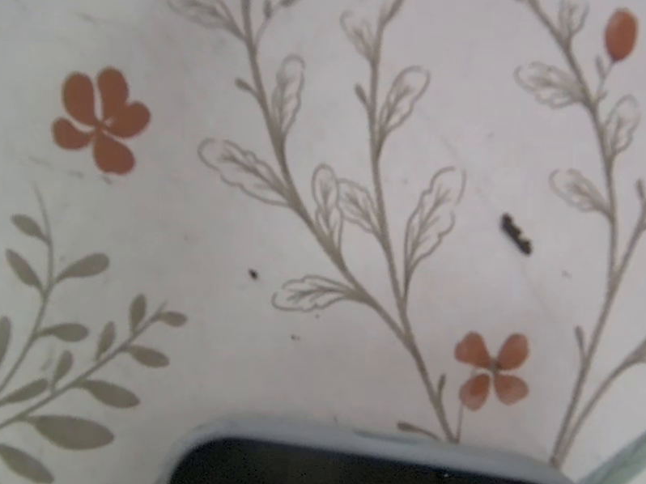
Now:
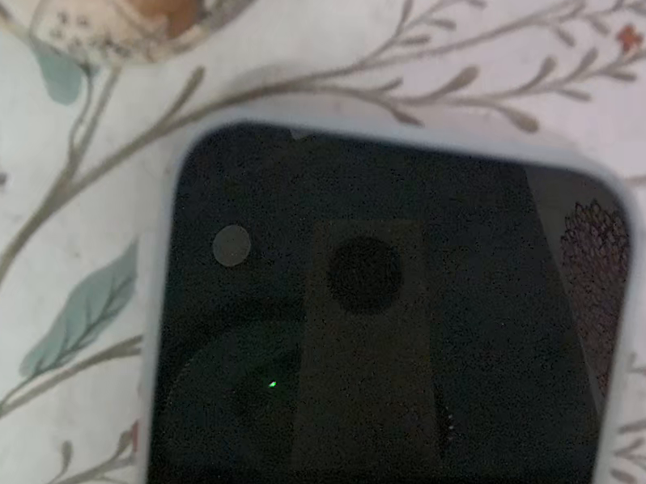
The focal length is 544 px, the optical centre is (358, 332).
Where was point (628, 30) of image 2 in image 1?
out of view
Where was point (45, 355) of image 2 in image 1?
out of view
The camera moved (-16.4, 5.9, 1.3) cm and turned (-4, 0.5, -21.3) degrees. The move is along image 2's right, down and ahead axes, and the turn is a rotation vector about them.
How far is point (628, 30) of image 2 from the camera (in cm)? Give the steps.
Match in image 1: out of view, so can't triangulate
Depth by eye ≈ 8.9 cm
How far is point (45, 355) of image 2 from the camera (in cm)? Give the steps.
Match in image 1: out of view, so can't triangulate
Depth by eye ≈ 9.6 cm
